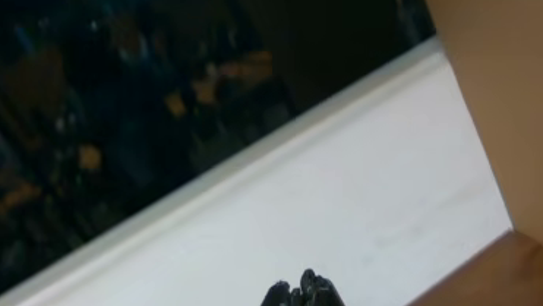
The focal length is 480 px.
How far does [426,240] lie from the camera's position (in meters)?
0.786

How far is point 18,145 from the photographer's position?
1.820 meters

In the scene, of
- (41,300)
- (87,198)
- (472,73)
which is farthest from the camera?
(87,198)

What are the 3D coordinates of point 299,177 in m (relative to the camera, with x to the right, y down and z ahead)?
(0.041, 0.036, 0.691)

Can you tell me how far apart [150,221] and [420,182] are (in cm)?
42.3

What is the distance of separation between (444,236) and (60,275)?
1.945 feet

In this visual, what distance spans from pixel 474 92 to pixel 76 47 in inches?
59.26

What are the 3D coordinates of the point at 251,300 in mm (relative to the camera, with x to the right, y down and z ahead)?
(-29, 218, 703)

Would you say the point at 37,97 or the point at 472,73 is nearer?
the point at 472,73

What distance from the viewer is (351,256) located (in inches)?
29.32

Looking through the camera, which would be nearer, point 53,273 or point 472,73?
point 53,273

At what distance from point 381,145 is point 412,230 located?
0.160 m

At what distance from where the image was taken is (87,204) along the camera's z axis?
1.916 metres

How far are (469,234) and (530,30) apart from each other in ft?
1.283

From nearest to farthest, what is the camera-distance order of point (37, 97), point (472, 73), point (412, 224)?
1. point (472, 73)
2. point (412, 224)
3. point (37, 97)

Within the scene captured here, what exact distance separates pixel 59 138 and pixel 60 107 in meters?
0.119

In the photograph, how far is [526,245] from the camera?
0.797 metres

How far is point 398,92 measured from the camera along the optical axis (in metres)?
0.717

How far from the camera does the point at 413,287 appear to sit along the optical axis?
2.615 feet

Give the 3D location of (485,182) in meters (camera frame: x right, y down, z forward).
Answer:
(0.370, 0.051, 0.804)

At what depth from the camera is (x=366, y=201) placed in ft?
2.409

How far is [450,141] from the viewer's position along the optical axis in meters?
0.763

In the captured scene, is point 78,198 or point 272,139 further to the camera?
point 78,198
